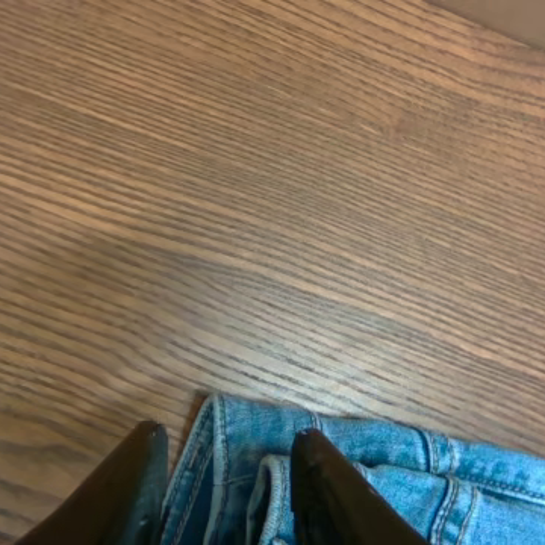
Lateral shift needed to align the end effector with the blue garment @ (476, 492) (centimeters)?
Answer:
right: 9 centimeters
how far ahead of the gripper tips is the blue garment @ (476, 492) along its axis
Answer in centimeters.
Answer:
5 centimeters
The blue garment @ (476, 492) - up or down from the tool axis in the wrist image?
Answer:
down
